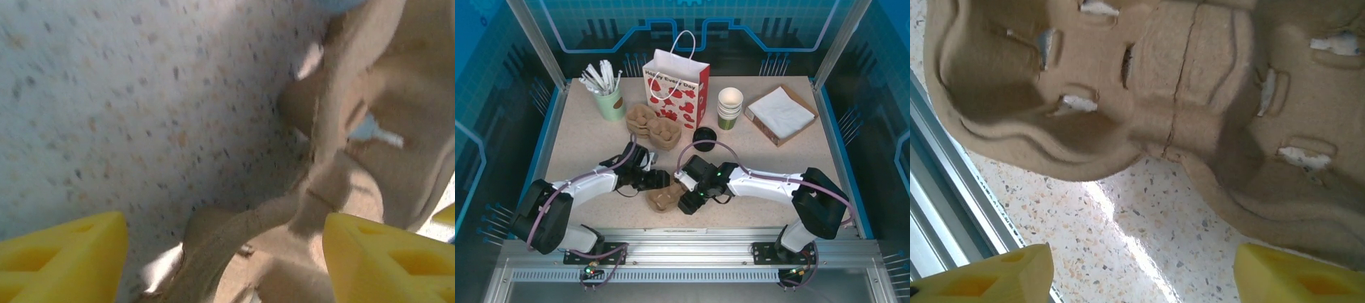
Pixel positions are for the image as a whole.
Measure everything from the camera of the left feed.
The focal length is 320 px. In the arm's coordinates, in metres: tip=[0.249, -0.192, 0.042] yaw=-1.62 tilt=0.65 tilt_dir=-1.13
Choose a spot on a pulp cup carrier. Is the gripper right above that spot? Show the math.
Pulp cup carrier: at (398, 105)
Going straight down, the gripper lands at: (178, 190)
Gap right in the picture ≈ 0.119 m
Gap up in the picture ≈ 0.024 m
Picture right, in the arm's axes = (cos(yaw), sin(yaw)) = (cos(-1.62), sin(-1.62)) = (-0.049, -0.999)
Picture up, in the arm's axes = (-sin(yaw), cos(yaw)) = (0.999, -0.049)
Move = gap right × picture right + gap up × picture up = 0.119 × (-0.049, -0.999) + 0.024 × (0.999, -0.049) = (0.018, -0.120) m
Goal = tip + move = (0.249, -0.192) + (0.018, -0.120) = (0.267, -0.312) m
Distance to move = √(0.018² + (-0.120)²) = 0.121 m
Lined up (within 0.02 m)? 0.121 ≥ 0.02, so no
